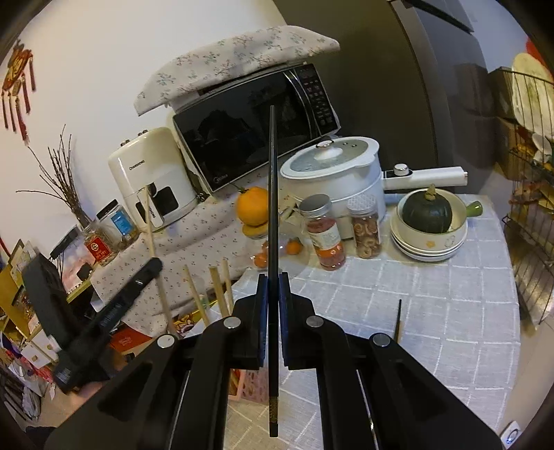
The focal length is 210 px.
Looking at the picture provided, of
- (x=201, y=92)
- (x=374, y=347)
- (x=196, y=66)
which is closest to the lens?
(x=374, y=347)

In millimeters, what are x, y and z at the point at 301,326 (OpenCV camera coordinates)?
(11, 38, 78)

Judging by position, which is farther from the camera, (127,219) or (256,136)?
(127,219)

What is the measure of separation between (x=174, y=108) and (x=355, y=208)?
492mm

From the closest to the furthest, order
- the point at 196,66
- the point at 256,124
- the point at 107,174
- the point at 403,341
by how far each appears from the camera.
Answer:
the point at 403,341 → the point at 196,66 → the point at 256,124 → the point at 107,174

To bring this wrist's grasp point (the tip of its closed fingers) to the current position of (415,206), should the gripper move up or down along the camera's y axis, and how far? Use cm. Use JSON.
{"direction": "up", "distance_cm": 7.6}

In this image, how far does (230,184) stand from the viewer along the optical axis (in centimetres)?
62.1

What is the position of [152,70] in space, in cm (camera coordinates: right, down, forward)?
(-49.1, -64.2, 57.9)

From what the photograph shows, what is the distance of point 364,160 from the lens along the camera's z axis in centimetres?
35.3

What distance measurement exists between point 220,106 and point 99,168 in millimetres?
620

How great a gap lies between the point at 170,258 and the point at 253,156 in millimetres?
408

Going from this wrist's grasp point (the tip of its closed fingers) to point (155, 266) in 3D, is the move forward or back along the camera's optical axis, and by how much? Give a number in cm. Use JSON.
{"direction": "forward", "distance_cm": 7.5}

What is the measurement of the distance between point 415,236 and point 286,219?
266mm

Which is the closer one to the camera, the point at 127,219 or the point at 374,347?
the point at 374,347

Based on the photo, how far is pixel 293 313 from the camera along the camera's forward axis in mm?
84

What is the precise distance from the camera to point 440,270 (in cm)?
29.1

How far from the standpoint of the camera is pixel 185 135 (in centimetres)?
47.3

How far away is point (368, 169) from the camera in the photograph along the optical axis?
0.373 metres

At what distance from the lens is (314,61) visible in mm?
644

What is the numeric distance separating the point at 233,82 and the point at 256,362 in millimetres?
601

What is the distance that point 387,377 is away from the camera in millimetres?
44

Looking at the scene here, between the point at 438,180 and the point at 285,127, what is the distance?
0.423m

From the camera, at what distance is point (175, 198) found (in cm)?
58.7

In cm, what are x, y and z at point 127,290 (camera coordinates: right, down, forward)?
(-12.7, 5.4, 15.0)

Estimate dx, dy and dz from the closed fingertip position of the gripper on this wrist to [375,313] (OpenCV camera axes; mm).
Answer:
(165, 100, 170)

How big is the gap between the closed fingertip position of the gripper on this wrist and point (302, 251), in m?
0.378
